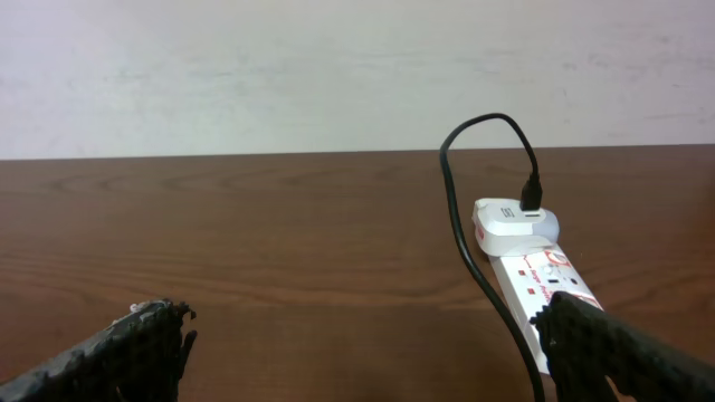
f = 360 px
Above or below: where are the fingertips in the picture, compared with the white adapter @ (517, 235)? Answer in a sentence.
The fingertips appear below the white adapter @ (517, 235) in the picture.
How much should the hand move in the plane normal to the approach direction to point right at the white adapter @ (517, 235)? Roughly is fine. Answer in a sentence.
It's 0.15 m right and 0.10 m down.
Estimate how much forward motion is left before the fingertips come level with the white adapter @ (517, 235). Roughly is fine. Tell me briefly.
0.22 m.
